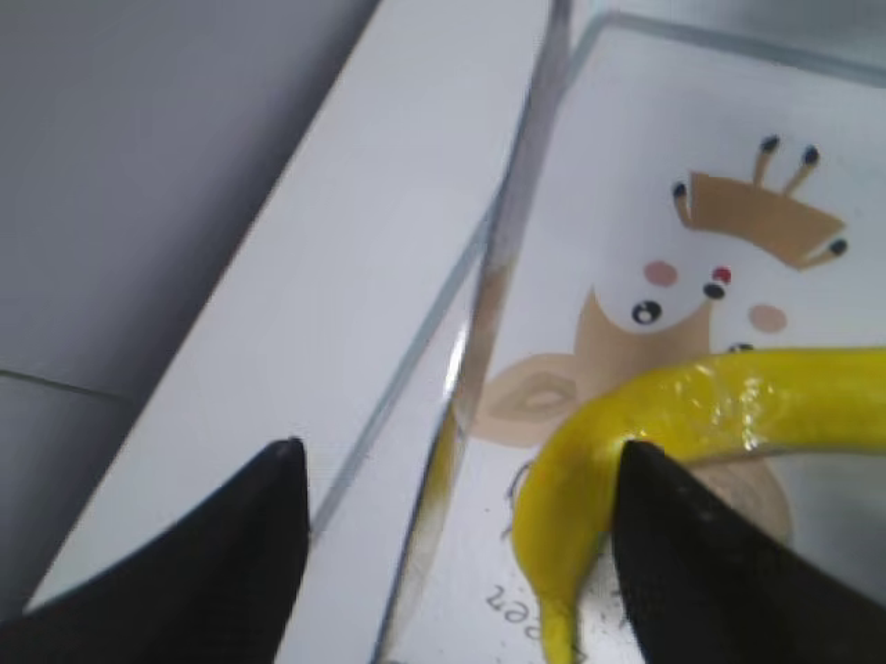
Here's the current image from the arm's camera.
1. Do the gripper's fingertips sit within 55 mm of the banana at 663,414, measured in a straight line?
no
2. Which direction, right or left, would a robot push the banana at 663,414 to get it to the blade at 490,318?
left
